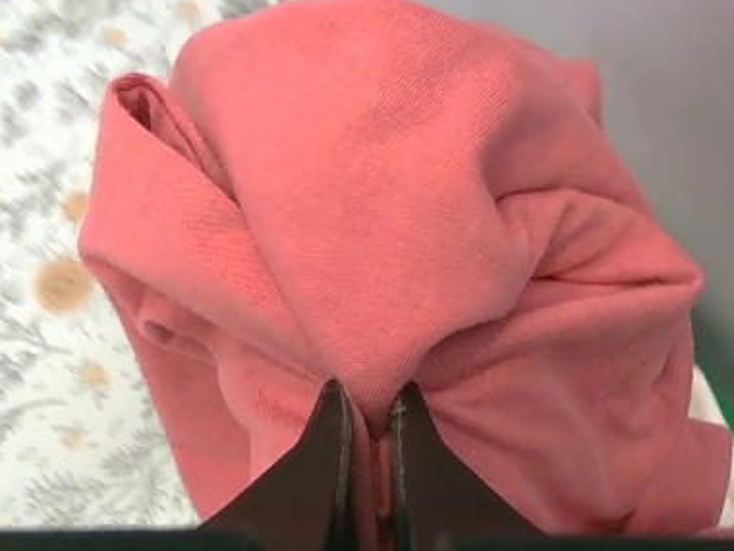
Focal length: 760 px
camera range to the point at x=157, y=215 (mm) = 145
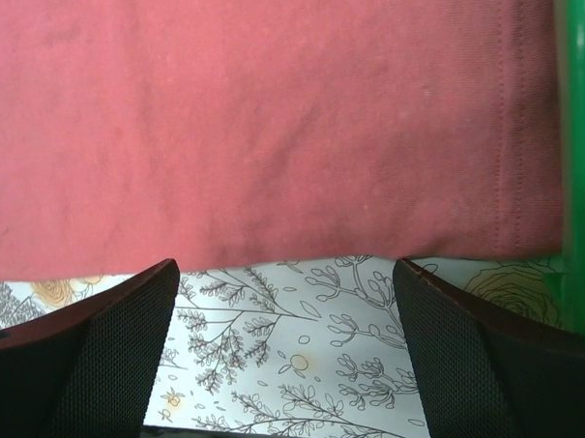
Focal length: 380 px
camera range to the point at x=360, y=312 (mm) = 164
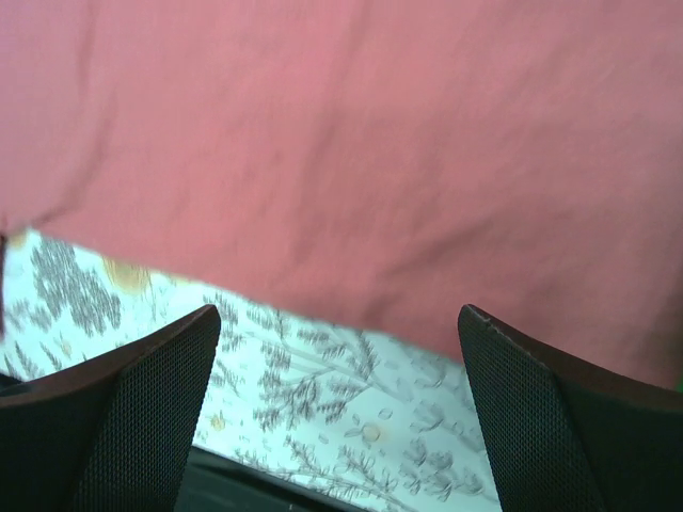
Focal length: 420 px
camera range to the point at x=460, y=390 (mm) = 189
